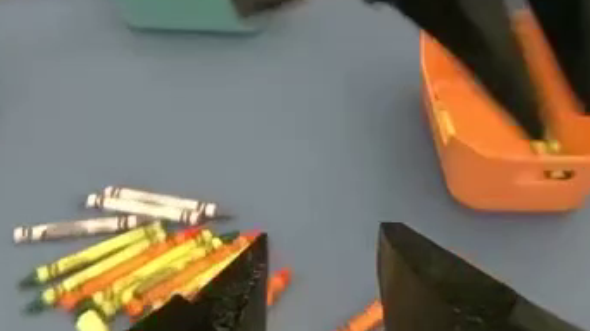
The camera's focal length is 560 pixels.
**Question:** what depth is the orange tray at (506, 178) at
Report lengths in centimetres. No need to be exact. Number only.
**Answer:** 33

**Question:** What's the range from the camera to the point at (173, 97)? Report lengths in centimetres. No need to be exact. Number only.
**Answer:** 45

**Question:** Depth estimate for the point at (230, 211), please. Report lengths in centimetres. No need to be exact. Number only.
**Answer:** 36

